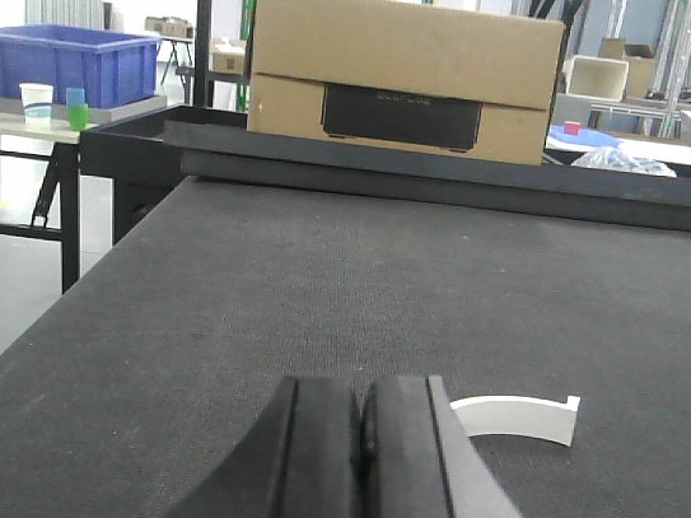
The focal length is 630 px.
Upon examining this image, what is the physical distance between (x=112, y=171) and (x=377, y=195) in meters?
0.65

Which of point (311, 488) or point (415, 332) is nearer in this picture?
point (311, 488)

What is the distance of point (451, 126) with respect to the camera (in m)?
0.95

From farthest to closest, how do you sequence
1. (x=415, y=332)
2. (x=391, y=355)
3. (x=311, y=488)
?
(x=415, y=332) > (x=391, y=355) > (x=311, y=488)

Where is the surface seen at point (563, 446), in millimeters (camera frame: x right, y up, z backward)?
(139, -120, -407)

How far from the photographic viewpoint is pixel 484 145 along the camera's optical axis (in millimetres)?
961

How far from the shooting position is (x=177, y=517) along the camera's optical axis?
0.248 feet

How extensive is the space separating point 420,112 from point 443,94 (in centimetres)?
4.2

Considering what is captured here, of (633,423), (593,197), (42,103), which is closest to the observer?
(633,423)

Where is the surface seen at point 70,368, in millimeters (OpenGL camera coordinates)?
(-185, -74, -430)

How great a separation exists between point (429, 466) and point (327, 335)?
43.0 cm

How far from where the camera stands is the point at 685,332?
60.6cm

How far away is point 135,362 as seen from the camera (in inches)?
17.50

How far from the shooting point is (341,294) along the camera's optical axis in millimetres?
595

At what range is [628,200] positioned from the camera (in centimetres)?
96.8

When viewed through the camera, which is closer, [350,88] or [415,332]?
[415,332]

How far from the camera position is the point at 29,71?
1.44 meters

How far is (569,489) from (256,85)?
0.74 metres

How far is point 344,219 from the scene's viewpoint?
2.738 ft

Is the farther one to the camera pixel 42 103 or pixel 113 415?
pixel 42 103

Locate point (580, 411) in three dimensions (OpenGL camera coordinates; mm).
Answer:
(167, -108, -450)

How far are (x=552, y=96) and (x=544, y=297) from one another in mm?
443

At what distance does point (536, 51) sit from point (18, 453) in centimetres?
84.2
